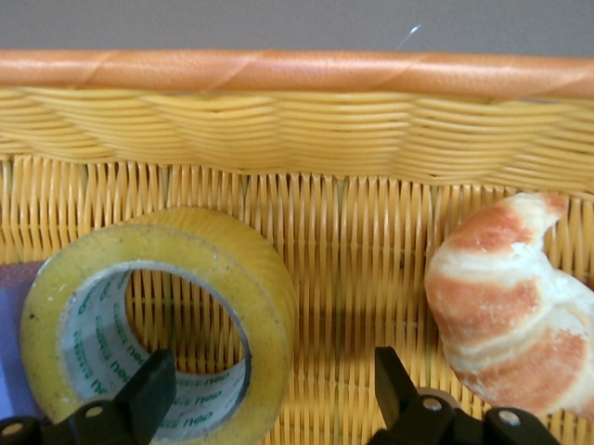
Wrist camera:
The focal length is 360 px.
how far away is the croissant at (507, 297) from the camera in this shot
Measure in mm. 133 mm.
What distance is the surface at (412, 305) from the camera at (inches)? 7.1 in.
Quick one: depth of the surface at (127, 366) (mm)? 181 mm.
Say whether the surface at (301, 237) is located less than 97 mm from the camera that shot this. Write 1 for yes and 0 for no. 0
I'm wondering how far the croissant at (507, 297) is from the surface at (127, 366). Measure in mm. 177 mm.
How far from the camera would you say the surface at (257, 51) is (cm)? 10.4 cm.
